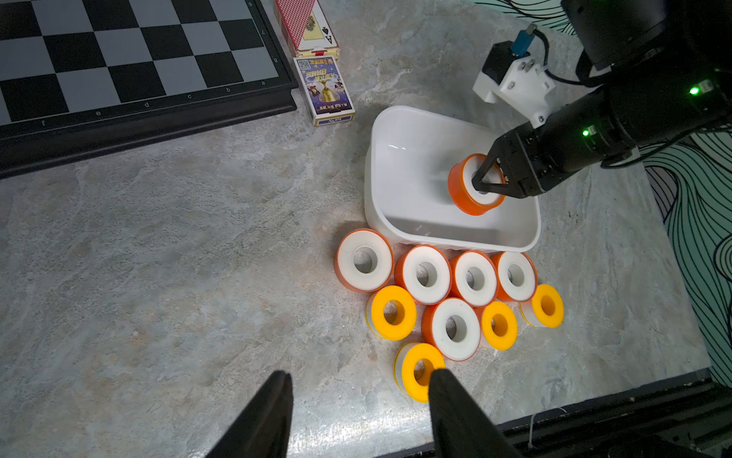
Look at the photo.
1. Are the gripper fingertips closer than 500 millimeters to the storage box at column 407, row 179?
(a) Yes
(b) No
(a)
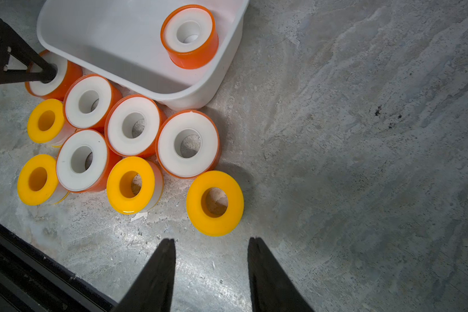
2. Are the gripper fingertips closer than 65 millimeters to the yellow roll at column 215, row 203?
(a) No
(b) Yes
(a)
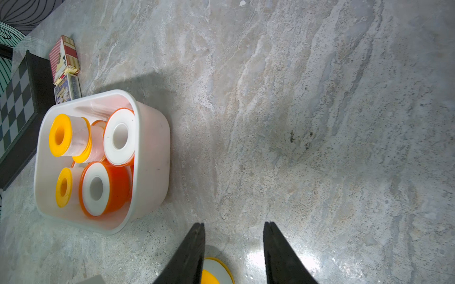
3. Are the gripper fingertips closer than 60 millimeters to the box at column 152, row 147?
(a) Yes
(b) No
(b)
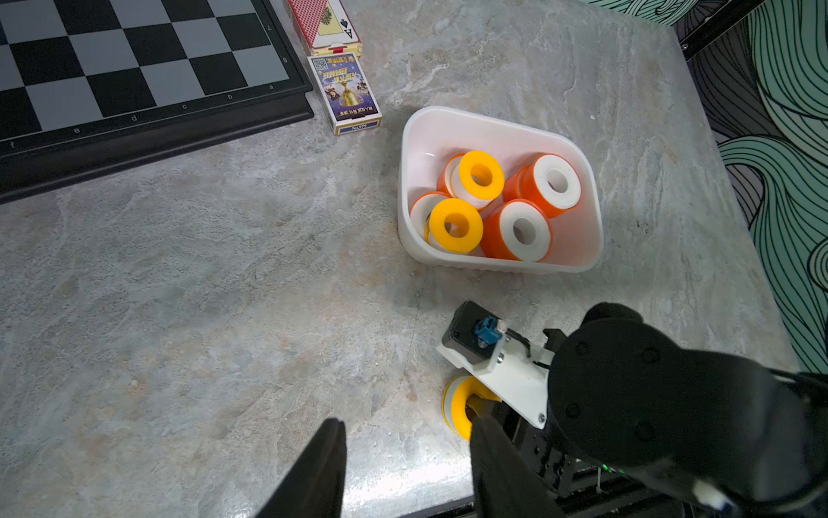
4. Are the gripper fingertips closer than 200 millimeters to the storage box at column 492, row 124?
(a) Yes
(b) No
(b)
